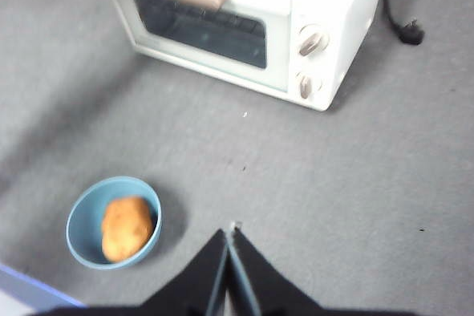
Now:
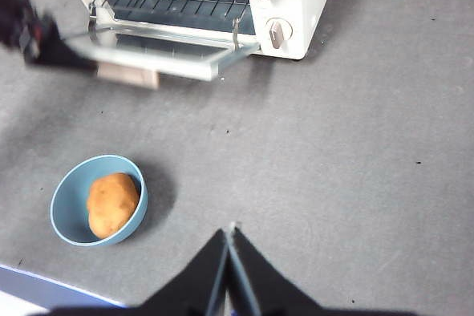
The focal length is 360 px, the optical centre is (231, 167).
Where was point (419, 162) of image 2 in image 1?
[422, 229]
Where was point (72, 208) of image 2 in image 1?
[86, 225]
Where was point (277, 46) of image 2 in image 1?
[304, 97]
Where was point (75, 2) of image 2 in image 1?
[108, 10]
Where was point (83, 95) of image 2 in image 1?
[107, 107]
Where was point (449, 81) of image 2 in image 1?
[460, 154]
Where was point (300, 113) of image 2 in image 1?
[316, 162]
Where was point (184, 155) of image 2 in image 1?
[200, 186]
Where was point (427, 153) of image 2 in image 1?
[431, 222]
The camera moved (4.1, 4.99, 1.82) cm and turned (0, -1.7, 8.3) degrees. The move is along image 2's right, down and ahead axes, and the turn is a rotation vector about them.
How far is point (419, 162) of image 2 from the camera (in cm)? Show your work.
In image 1: (422, 229)
Lens distortion: small
With the camera's turn undone = (422, 229) rotated by (0, 1.7, -8.3) degrees = (443, 201)
Disparity in y = 201 - 162 = 39 px
Pixels from centre = 201 - 167 = 34 px
Depth = (focal length * move down - pixels from centre * move ahead) / disparity = (360 * 4.99 - 34 * 1.82) / 39 = (1796.4 - 61.88) / 39 = 1734.52 / 39 = 44.5 cm
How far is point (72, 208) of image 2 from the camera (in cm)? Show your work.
In image 1: (86, 225)
Lens distortion: small
With the camera's turn undone = (86, 225) rotated by (0, 1.7, -8.3) degrees = (108, 244)
Disparity in x = 108 - 72 = 36 px
Pixels from centre = 108 - 231 = -123 px
Depth = (focal length * move right - pixels from centre * move ahead) / disparity = (360 * 4.1 - (-123) * 1.82) / 36 = (1476 - (-223.86)) / 36 = 1699.86 / 36 = 47.2 cm
